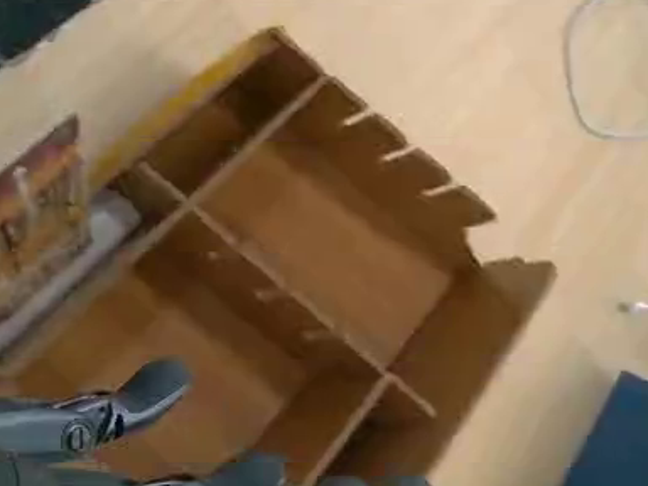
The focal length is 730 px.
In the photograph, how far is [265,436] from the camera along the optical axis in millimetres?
313

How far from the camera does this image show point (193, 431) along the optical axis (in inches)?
12.04

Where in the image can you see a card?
[24,220]

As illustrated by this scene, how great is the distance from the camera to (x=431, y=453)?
0.28m

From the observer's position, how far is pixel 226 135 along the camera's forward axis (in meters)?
0.37

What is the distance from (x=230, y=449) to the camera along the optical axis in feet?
1.01

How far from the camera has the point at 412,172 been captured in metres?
0.37

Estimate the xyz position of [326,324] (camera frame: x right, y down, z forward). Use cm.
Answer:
(0.0, 3.4, 29.9)

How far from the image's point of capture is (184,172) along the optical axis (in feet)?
1.16

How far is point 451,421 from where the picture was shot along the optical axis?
291mm
